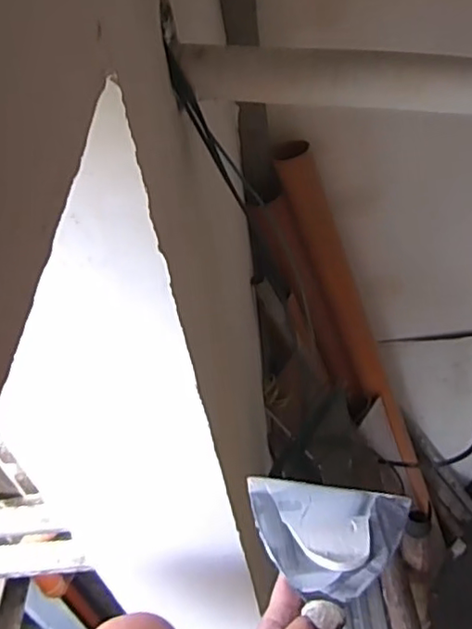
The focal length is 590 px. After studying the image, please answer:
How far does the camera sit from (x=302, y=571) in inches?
20.29

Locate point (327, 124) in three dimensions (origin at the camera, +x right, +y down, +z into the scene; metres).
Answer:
(0.241, -0.497, 1.488)

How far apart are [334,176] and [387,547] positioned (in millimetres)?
1218

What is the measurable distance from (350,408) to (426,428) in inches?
22.42

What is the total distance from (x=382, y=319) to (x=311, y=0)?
1.02 m

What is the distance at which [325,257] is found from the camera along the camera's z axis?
1.68m

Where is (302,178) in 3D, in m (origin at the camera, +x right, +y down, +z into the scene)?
(0.178, -0.363, 1.533)

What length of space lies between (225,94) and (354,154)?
3.572 ft

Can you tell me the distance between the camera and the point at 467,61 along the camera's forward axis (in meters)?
0.48

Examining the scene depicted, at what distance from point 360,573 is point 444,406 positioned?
6.149ft

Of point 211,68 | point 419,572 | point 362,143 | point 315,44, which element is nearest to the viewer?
point 211,68

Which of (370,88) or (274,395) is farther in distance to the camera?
(274,395)

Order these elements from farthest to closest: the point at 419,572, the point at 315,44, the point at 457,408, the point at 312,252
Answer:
the point at 457,408 → the point at 312,252 → the point at 315,44 → the point at 419,572

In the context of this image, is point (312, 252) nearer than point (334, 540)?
No

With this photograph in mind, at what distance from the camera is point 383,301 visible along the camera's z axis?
1.85m

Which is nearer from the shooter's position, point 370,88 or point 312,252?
point 370,88

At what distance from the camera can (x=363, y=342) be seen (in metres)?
1.87

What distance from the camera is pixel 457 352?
2.07m

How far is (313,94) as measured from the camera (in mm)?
505

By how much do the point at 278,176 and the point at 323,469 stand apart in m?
0.72

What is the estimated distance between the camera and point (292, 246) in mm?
1635

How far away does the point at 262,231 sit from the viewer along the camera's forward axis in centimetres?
160.7

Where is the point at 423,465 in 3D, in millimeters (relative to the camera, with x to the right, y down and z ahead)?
(791, 624, 2550)
